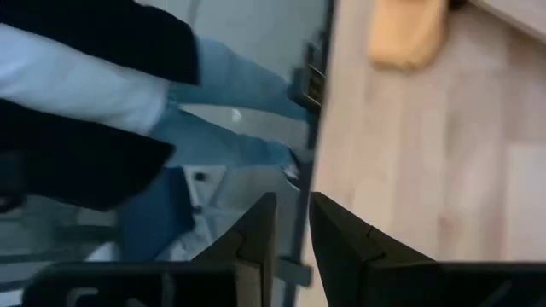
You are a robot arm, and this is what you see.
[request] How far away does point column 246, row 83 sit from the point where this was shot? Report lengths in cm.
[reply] roughly 82.7 cm
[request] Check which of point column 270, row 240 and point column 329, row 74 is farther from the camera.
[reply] point column 329, row 74
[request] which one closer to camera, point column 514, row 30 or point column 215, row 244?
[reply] point column 215, row 244
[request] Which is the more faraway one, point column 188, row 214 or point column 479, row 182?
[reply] point column 188, row 214
